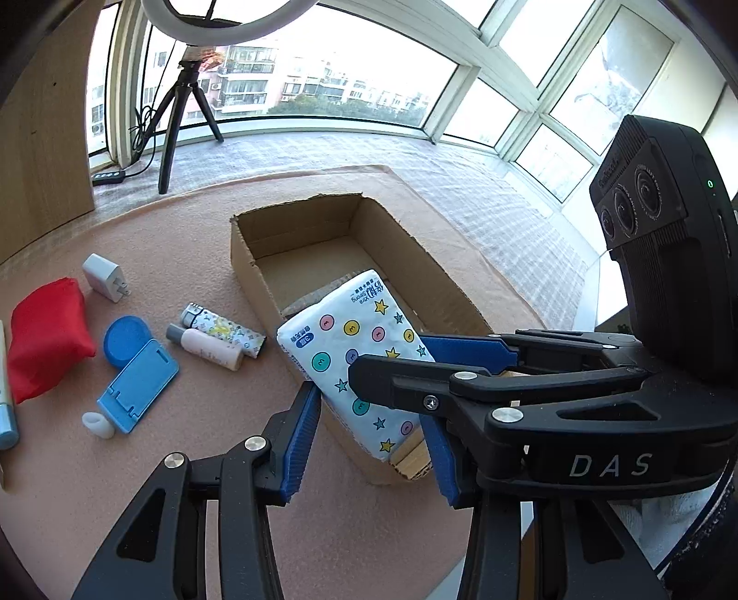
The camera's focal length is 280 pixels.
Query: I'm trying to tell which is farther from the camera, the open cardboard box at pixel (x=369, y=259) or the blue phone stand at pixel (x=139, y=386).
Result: open cardboard box
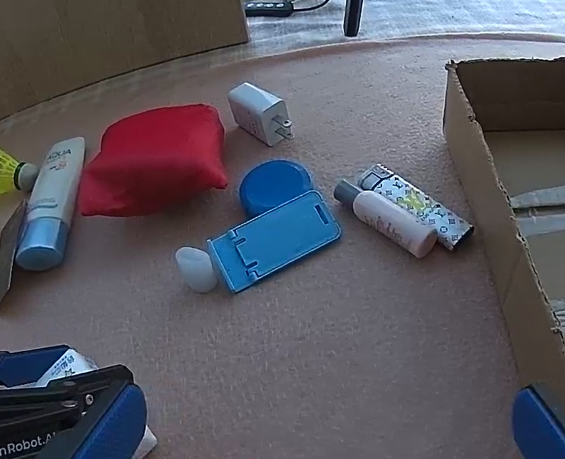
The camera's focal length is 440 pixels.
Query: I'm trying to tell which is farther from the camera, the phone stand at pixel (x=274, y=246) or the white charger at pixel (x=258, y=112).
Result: white charger
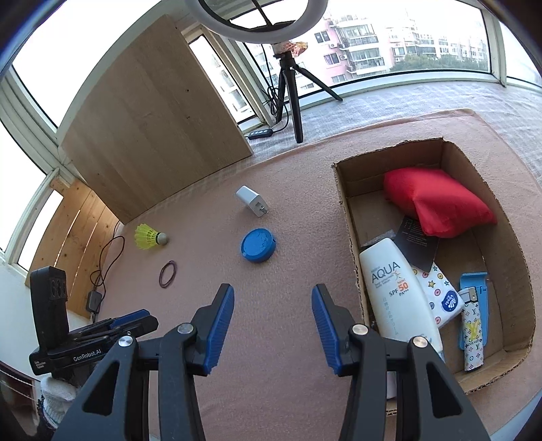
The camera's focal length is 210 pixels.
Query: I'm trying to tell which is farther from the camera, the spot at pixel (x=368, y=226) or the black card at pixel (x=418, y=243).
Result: spot at pixel (x=368, y=226)
